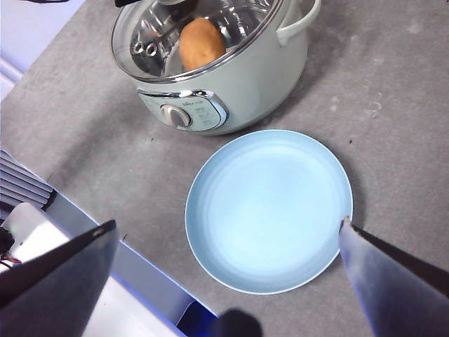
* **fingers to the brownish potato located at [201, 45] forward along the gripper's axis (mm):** 328
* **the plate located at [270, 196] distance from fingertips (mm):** 263
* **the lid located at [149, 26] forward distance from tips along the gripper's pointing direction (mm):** 398
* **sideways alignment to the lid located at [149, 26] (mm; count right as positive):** -118
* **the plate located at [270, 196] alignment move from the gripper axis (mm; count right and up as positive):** [51, -103]
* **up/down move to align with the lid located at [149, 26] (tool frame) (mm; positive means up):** 97
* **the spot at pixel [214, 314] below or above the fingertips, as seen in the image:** below
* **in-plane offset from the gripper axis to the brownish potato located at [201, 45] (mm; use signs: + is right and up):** [-36, 71]
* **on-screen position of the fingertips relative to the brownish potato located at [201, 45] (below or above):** below
